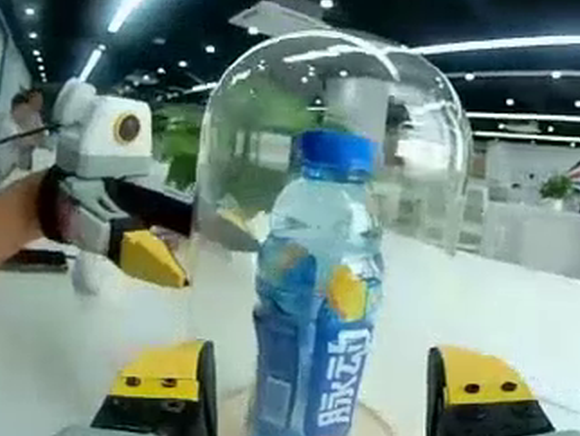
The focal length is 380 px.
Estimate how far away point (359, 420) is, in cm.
24.6
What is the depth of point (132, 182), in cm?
28.9
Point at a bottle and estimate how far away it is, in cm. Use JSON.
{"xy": [317, 265], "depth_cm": 18.1}
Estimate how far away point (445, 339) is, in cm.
43.9
